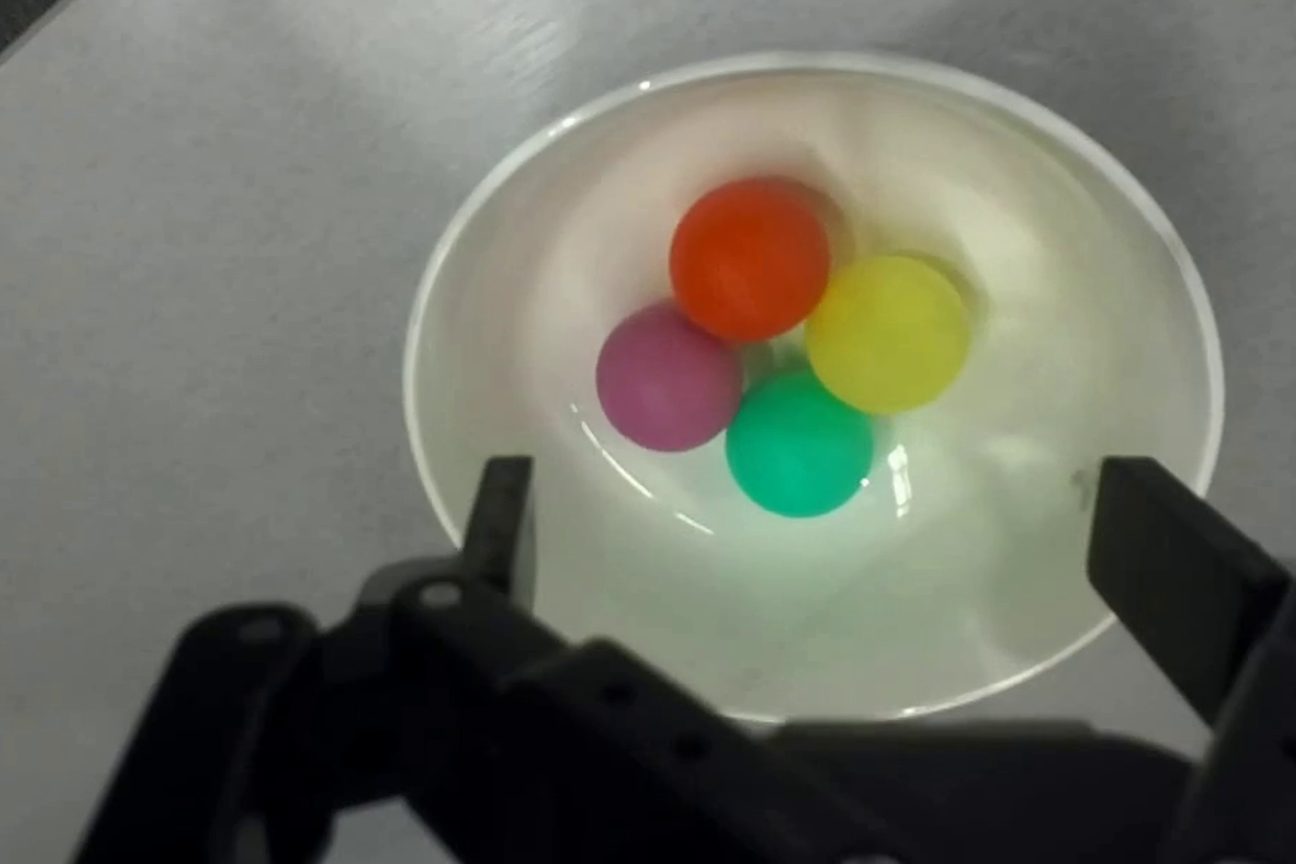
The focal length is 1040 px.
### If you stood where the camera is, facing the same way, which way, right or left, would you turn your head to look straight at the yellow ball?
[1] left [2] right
[2]

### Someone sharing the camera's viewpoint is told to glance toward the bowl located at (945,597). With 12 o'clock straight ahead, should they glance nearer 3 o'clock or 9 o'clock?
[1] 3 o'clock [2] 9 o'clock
[1]

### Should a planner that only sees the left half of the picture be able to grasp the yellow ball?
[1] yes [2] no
[2]

